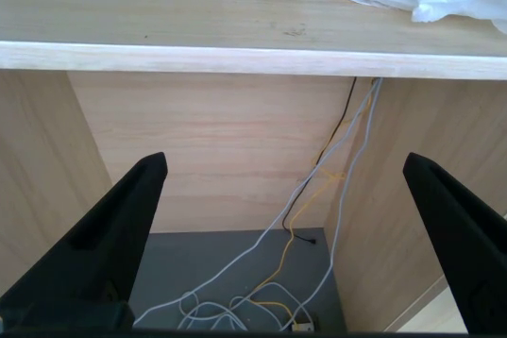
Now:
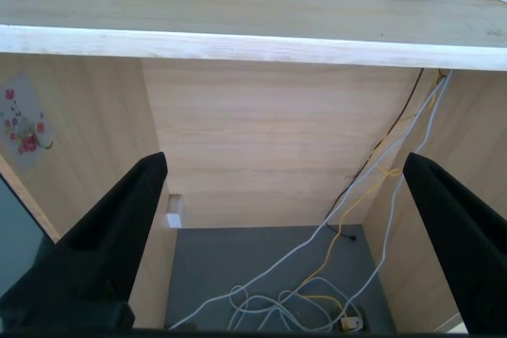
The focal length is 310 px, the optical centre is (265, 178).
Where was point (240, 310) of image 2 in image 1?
[188, 317]
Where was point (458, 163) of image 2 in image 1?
[392, 167]
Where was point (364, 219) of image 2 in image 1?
[325, 222]
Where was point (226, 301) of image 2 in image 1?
[174, 308]
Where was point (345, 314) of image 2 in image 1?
[294, 321]
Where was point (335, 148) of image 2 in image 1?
[282, 151]
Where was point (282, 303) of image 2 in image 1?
[233, 310]
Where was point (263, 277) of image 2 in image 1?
[216, 281]
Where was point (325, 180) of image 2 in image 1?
[277, 184]
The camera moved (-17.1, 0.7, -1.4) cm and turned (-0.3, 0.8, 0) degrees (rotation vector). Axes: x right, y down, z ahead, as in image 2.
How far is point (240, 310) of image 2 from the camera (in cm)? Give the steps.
Same point in image 1: (188, 317)
Lens distortion: small
Corrected for the turn = (188, 317) rotated by (0.3, -0.8, 0) degrees = (184, 316)
Shift in x = 184 - 240 = -56 px
Pixels from centre = 184 - 265 = -81 px
Depth = (focal length * move right - pixels from centre * move ahead) / shift = (310 * (-17.1) - (-81) * (-1.4)) / (-56) = (-5301 - 113.4) / (-56) = -5414.4 / (-56) = 96.7 cm
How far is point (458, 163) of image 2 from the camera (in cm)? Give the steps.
Same point in image 1: (392, 167)
Lens distortion: small
Corrected for the turn = (392, 167) rotated by (0.3, -0.8, 0) degrees = (387, 165)
Shift in x = 387 - 458 = -71 px
Pixels from centre = 387 - 265 = 122 px
Depth = (focal length * move right - pixels from centre * move ahead) / shift = (310 * (-17.1) - 122 * (-1.4)) / (-71) = (-5301 - (-170.8)) / (-71) = -5130.2 / (-71) = 72.3 cm
